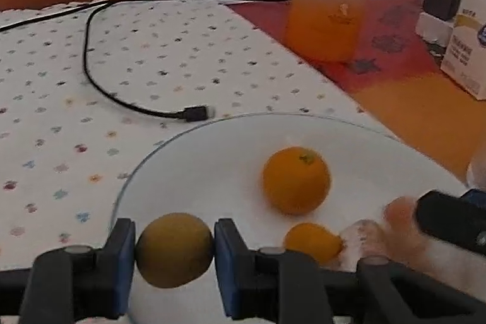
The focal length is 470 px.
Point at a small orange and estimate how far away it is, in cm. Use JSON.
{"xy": [296, 176], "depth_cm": 24.5}
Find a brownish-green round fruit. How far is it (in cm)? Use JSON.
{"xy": [174, 253], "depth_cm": 13.0}
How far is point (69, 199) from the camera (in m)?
0.266
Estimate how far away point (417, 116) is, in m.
0.387
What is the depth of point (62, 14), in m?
0.504
